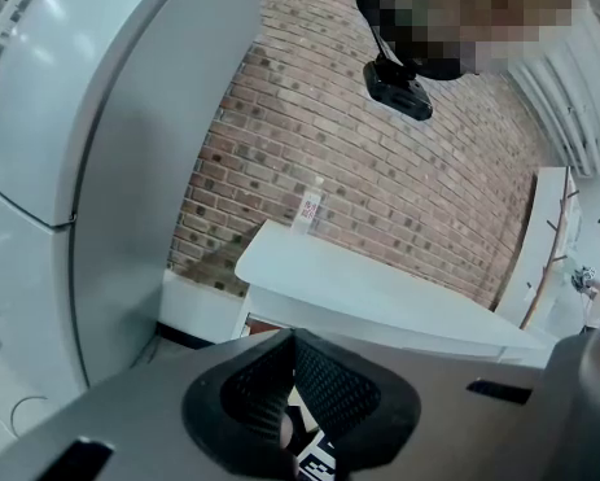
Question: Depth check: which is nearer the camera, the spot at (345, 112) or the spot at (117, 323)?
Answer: the spot at (117, 323)

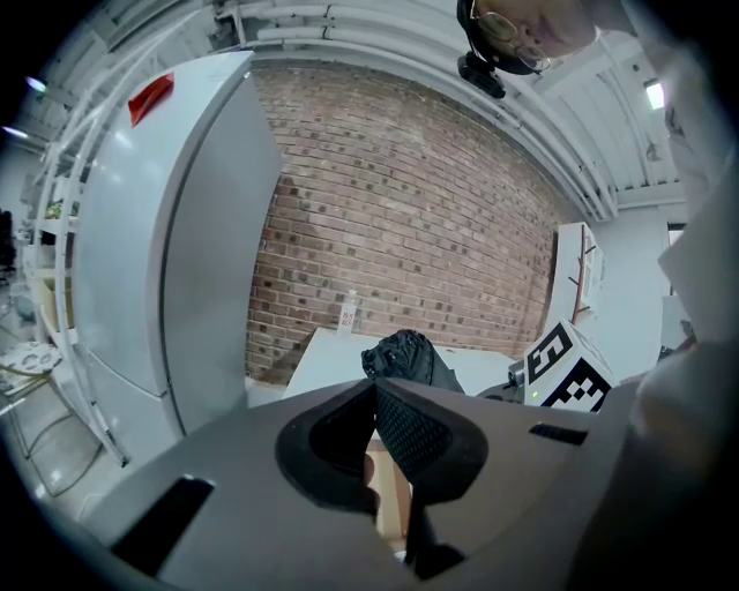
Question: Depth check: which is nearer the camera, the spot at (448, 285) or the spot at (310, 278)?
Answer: the spot at (310, 278)

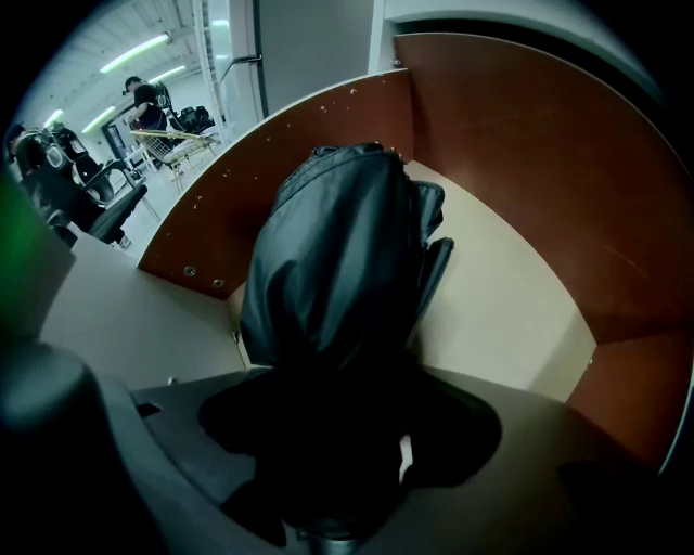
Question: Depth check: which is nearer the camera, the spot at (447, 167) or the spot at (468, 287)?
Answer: the spot at (468, 287)

